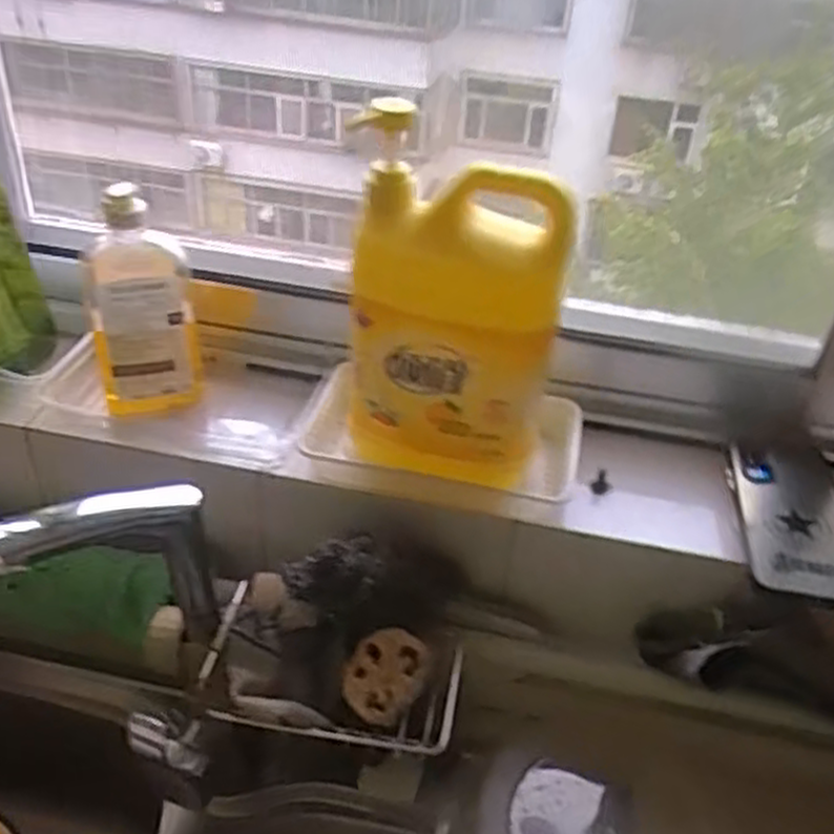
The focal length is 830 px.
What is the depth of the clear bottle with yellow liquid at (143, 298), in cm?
66.9
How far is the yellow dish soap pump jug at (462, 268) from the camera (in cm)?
57.3
